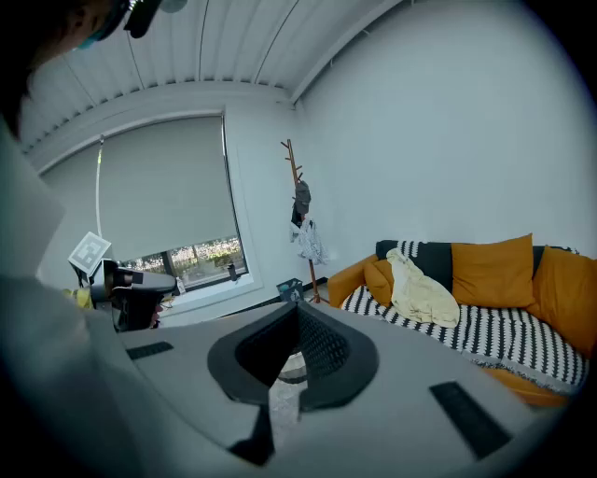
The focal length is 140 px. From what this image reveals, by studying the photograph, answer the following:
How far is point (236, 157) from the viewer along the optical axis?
137.9cm

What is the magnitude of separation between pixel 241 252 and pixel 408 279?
176.1 cm

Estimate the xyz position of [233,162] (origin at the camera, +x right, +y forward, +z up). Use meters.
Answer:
(-0.715, 1.370, 0.784)

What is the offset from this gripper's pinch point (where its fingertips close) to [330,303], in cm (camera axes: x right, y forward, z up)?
(24.0, 85.8, -45.9)

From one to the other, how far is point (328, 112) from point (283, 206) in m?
1.263

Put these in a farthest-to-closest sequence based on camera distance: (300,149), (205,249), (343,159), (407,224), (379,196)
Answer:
(300,149) > (205,249) > (343,159) > (379,196) > (407,224)

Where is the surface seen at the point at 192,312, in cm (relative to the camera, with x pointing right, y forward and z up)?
(-111.0, 115.7, -81.3)

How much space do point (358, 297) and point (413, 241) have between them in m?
0.629

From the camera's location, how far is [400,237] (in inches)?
40.71

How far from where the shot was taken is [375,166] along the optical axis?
3.577 feet

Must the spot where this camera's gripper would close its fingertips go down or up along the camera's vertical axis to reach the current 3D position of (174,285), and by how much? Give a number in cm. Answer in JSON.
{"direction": "down", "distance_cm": 3.6}

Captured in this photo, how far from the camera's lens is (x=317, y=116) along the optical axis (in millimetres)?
1490

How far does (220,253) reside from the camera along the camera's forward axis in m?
1.628

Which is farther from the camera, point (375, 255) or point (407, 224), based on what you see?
point (375, 255)

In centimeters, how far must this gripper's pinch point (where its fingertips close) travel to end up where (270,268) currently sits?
154.5

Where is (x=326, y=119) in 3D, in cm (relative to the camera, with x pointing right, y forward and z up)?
(32.2, 139.9, 136.6)

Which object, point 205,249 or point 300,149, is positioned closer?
point 205,249

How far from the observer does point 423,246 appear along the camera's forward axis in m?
0.836

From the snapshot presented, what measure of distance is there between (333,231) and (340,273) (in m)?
0.822

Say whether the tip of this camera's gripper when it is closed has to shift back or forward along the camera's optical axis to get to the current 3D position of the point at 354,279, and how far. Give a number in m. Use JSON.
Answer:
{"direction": "forward", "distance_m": 0.862}

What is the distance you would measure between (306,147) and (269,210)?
3.497 feet

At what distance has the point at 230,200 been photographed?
5.027 ft

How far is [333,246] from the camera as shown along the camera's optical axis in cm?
179.0

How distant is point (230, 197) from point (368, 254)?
1652 millimetres

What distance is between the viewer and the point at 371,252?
4.329 ft

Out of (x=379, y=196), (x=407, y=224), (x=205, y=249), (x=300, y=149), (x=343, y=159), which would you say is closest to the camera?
(x=407, y=224)

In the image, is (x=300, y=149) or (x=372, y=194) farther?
(x=300, y=149)
